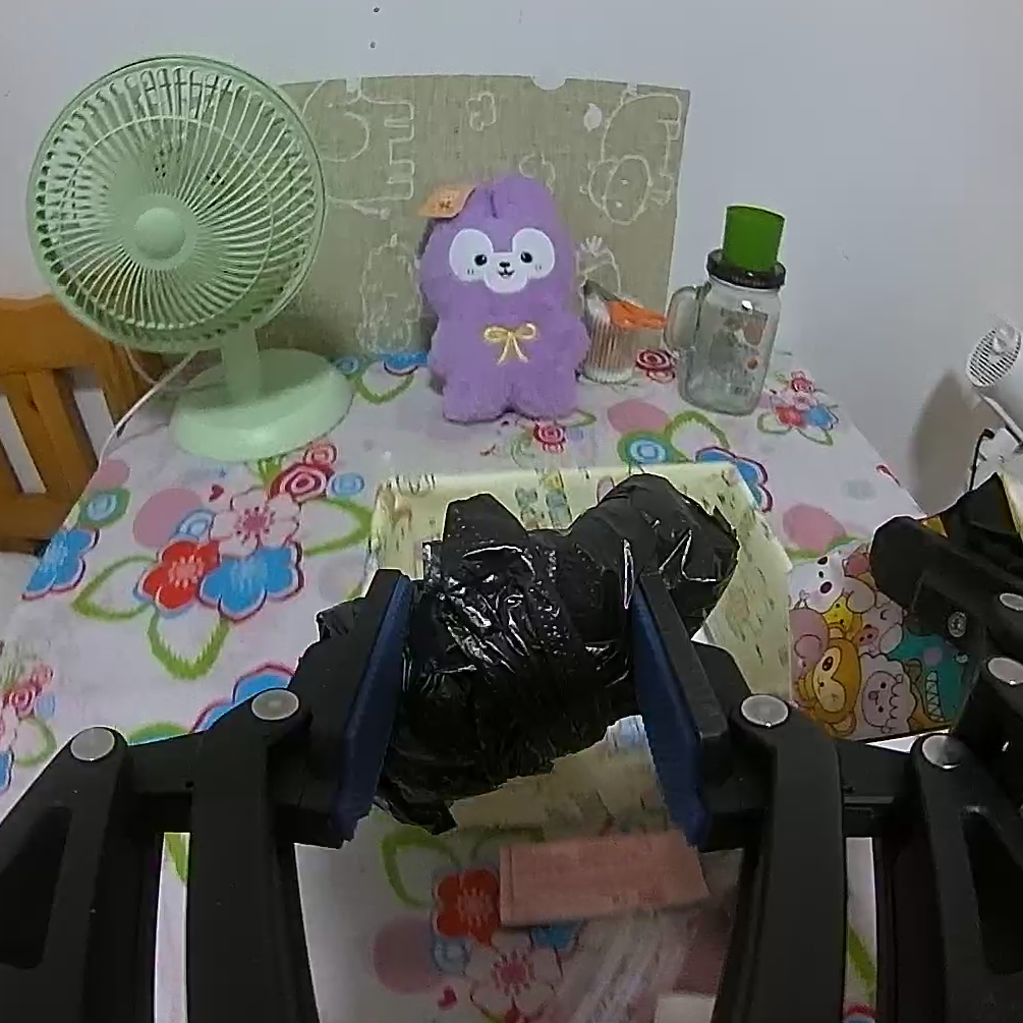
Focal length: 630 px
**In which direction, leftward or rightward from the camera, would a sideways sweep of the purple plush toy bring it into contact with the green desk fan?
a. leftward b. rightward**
a. leftward

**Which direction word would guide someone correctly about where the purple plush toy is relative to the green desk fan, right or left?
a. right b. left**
a. right

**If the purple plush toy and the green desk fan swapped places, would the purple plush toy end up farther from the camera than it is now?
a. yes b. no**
b. no

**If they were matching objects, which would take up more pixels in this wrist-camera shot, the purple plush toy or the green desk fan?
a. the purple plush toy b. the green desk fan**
b. the green desk fan

